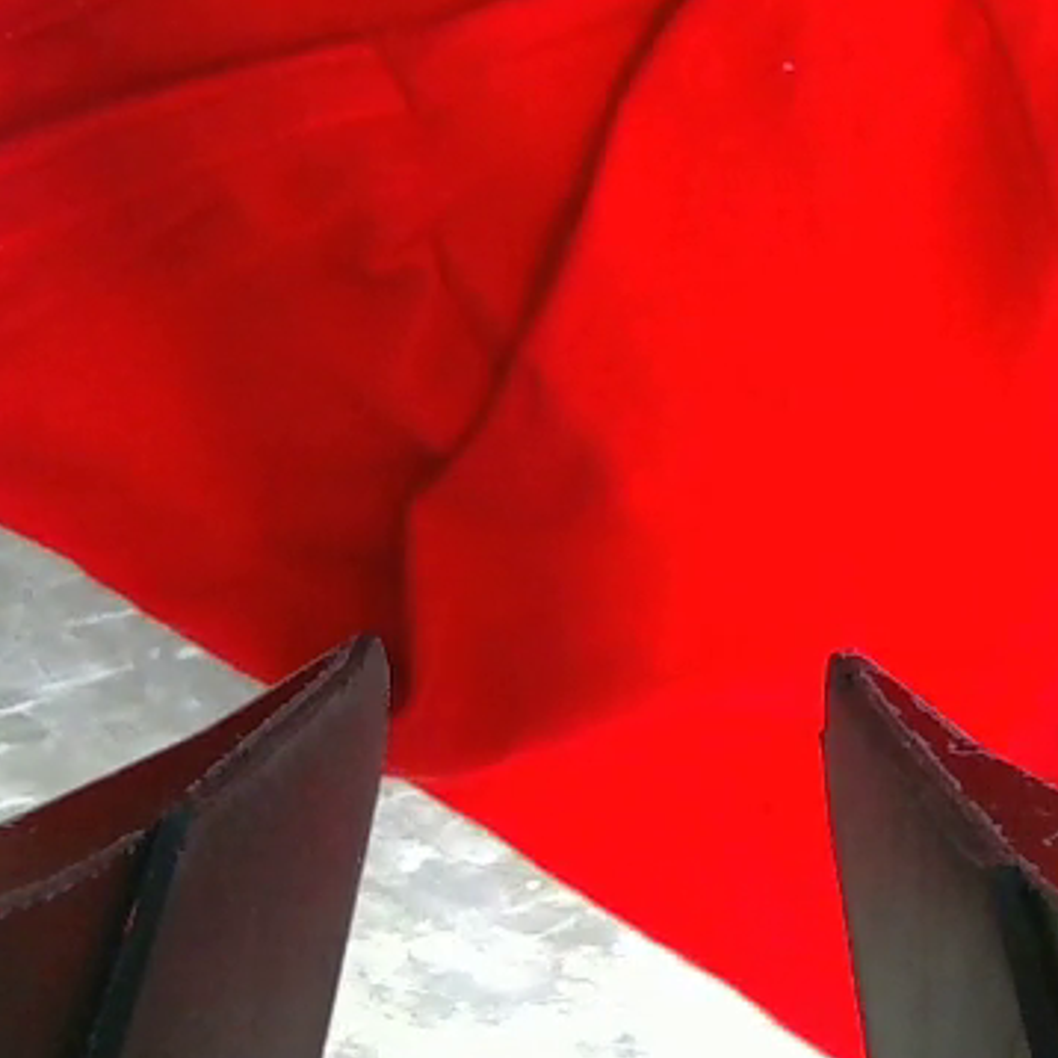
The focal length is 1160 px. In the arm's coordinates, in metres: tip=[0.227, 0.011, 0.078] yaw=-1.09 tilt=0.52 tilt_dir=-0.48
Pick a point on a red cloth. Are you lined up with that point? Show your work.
Red cloth: at (636, 264)
Going straight down, the gripper lands at: (462, 451)
Gap right in the image ~ 0.031 m
Gap up in the image ~ 0.030 m
Image right, in the arm's axes = (cos(yaw), sin(yaw)) = (cos(-1.09), sin(-1.09)) = (0.462, -0.887)
Image up, in the arm's axes = (-sin(yaw), cos(yaw)) = (0.887, 0.462)
Move = gap right * image right + gap up * image up = 0.031 * (0.462, -0.887) + 0.030 * (0.887, 0.462) = (0.041, -0.014) m
New position = tip + move = (0.227, 0.011) + (0.041, -0.014) = (0.268, -0.003) m
Distance to move = sqrt(0.041**2 + (-0.014)**2) = 0.043 m
Lined up (within 0.02 m)? 0.043 >= 0.02, so no
